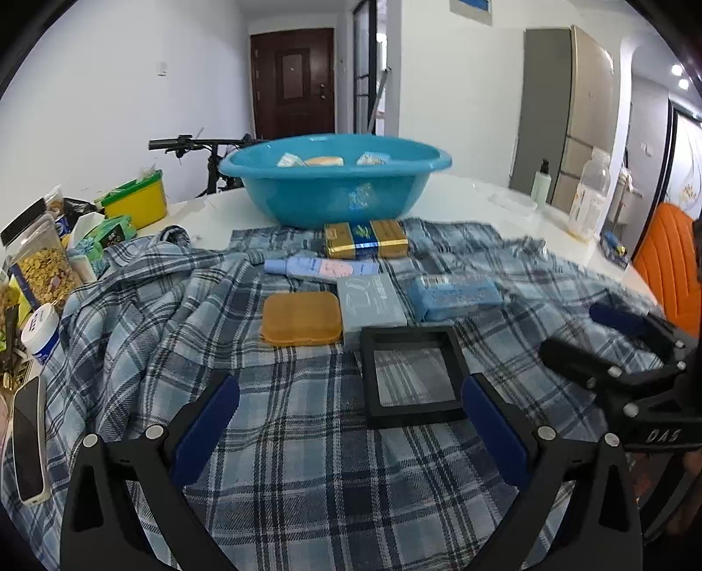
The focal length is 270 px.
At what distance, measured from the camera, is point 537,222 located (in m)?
0.413

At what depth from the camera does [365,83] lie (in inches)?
84.76

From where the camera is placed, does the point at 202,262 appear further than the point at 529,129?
No

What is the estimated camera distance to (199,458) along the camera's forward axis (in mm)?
65

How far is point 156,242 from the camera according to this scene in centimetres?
27.0

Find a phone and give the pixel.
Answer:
(28, 439)

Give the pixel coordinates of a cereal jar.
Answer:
[41,268]

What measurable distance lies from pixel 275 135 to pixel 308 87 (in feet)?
2.983

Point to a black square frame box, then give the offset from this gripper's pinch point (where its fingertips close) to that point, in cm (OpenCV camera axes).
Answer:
[412, 378], offset (4.3, 2.1, 4.6)

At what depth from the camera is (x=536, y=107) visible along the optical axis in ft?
3.700

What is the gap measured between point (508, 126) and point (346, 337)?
6.729ft

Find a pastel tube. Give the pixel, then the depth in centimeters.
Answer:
(320, 268), 26.0 centimeters

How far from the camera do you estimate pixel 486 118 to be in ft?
4.413

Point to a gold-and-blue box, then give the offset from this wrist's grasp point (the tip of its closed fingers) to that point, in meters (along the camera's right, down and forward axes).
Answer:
(366, 240), offset (0.017, -0.095, 0.149)

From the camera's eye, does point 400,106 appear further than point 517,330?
Yes

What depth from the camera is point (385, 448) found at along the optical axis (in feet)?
0.455

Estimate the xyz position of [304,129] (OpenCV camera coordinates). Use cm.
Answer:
(-68.3, -250.5, 345.0)

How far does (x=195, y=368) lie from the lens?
170mm

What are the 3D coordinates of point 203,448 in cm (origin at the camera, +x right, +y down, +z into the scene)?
(-4.8, 5.0, 6.8)

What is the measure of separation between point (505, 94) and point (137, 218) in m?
2.093

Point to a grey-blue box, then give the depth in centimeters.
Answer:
[373,303], 20.8 centimeters

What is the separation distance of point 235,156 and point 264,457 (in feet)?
1.347

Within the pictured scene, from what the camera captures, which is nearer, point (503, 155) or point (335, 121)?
point (503, 155)
